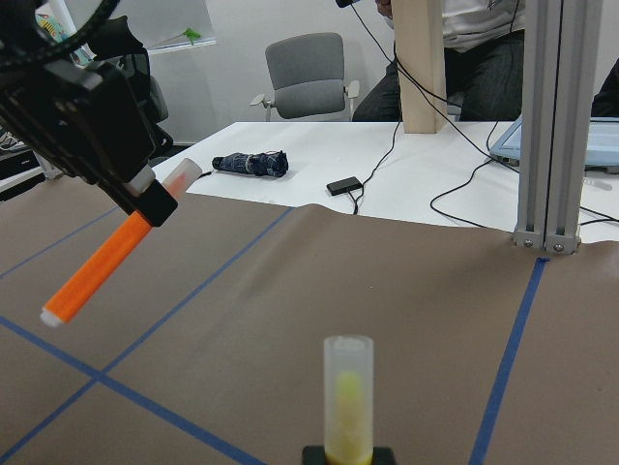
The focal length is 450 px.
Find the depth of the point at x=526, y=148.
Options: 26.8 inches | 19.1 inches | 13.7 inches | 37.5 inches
19.1 inches
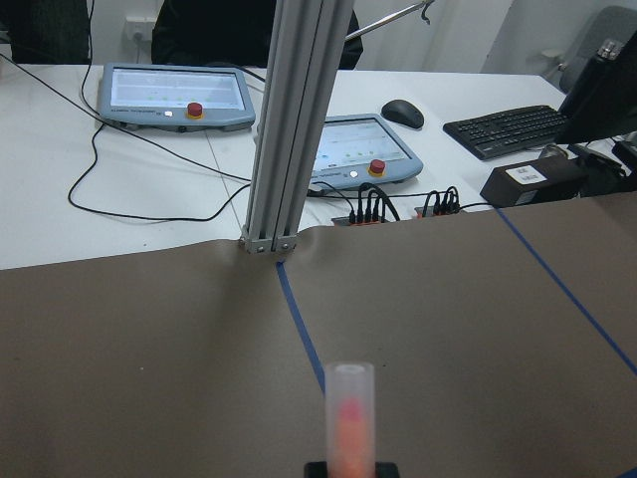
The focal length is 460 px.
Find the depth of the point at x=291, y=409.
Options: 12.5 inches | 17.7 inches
17.7 inches
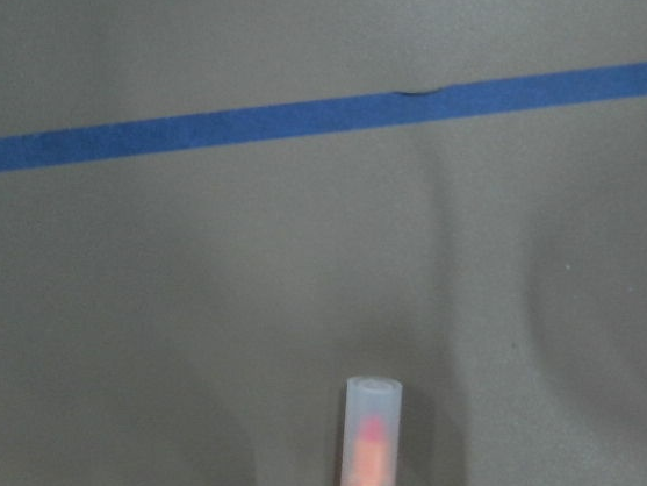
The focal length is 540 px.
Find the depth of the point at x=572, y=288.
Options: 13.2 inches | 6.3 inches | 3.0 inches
6.3 inches
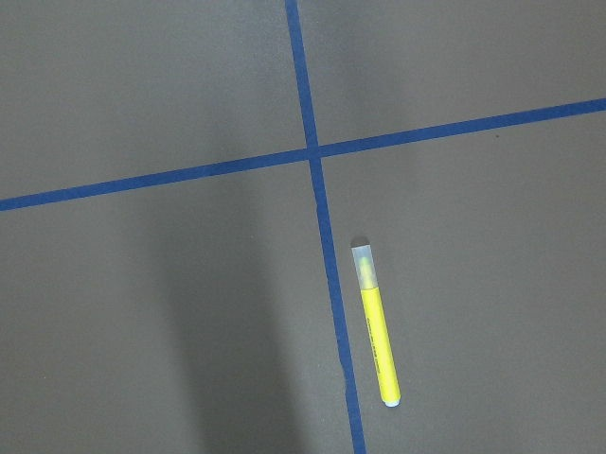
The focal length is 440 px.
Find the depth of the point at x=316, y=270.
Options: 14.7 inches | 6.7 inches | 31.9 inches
14.7 inches
